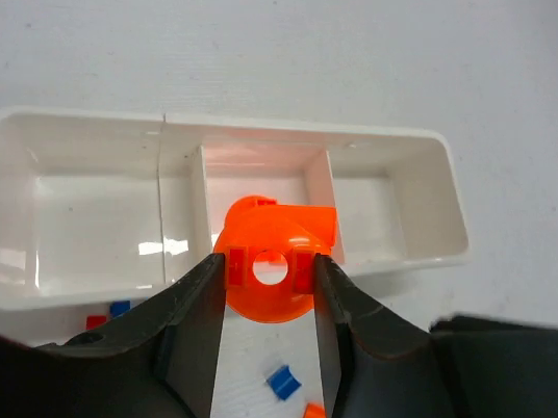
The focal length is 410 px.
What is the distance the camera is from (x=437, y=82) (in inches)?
15.88

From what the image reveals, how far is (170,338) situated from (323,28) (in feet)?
1.163

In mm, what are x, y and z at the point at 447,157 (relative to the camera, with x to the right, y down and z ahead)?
(121, -37, 290)

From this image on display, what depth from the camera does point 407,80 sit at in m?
0.389

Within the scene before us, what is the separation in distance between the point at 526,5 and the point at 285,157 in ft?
1.445

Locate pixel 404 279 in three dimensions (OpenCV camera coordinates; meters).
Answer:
(0.100, 0.056, 0.320)

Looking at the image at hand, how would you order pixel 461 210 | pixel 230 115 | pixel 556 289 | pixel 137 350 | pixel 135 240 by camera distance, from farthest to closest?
pixel 556 289, pixel 230 115, pixel 461 210, pixel 135 240, pixel 137 350

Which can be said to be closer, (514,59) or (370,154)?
(370,154)

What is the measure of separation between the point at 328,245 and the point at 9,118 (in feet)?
0.543

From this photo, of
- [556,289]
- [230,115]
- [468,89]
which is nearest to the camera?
[230,115]

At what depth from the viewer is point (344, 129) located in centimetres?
26.5

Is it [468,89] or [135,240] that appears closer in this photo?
[135,240]

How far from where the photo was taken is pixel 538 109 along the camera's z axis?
0.450 meters

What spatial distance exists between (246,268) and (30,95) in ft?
0.683

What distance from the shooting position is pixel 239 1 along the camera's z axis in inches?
13.67

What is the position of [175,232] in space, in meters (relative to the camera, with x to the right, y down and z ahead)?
(-0.067, 0.015, 0.267)

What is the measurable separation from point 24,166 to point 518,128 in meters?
0.450

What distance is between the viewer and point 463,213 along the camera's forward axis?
0.279 m

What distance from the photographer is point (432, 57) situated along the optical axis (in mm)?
412

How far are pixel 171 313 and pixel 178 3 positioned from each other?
305mm

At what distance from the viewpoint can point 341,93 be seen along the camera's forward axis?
35.6cm

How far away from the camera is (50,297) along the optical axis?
0.599 ft

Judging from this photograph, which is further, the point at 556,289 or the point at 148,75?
the point at 556,289
